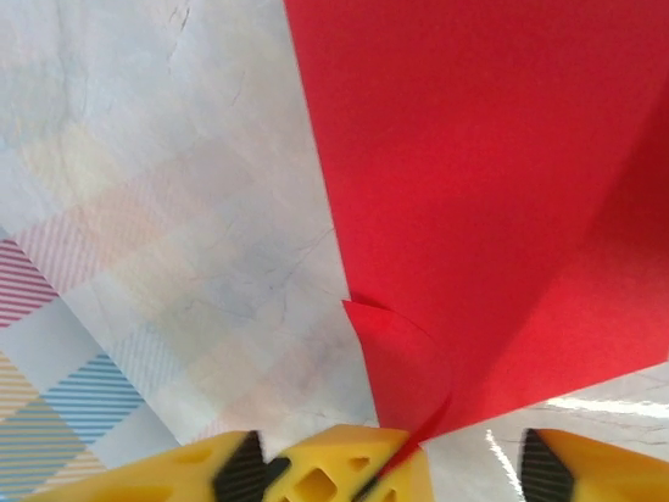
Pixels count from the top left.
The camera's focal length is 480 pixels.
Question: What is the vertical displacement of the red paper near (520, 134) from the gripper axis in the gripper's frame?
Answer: Up by 5.4 centimetres

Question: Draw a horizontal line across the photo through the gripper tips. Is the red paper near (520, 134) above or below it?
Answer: Above

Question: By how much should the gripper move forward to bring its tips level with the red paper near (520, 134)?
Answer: About 4.0 centimetres

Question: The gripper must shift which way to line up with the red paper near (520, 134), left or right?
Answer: Right

